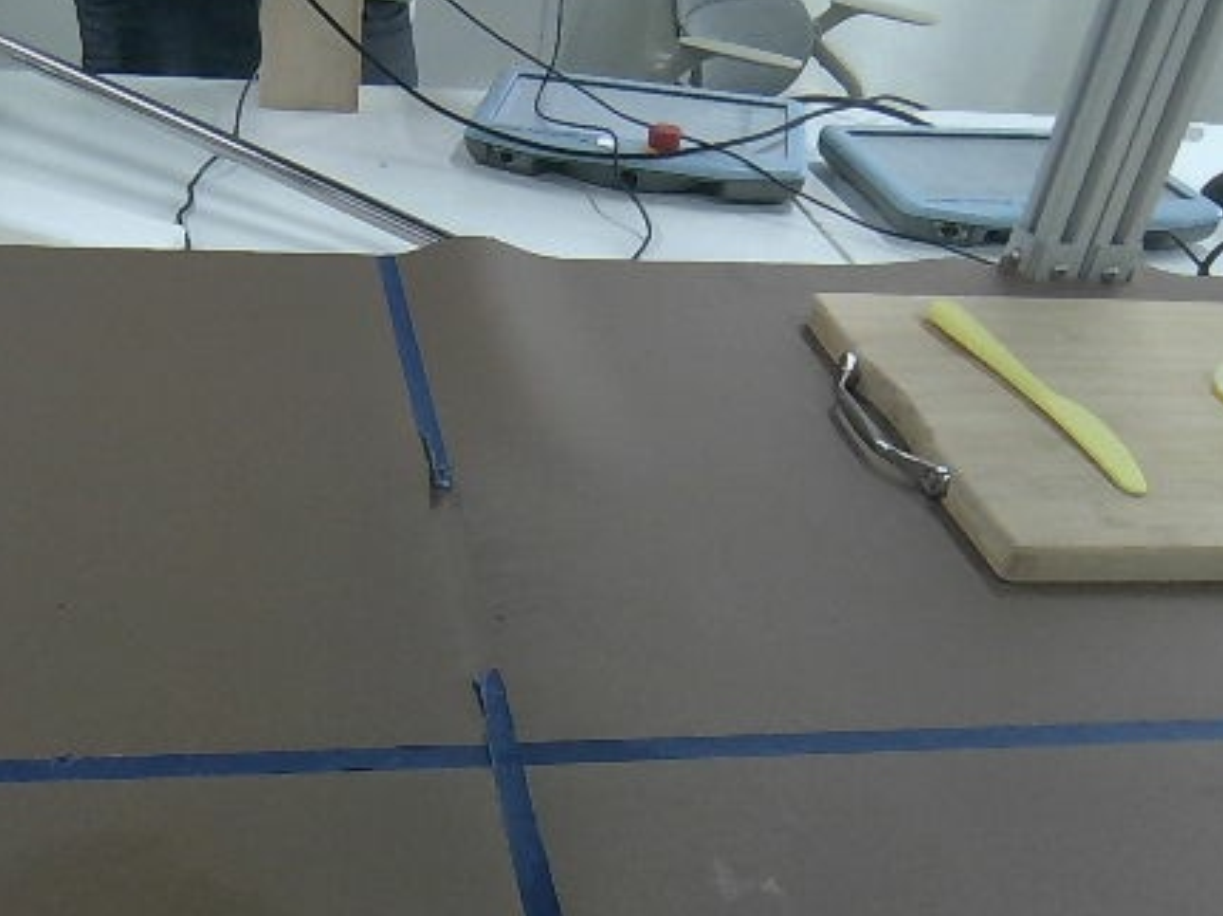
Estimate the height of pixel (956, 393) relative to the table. 1.7 cm.
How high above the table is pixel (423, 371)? 0.0 cm.
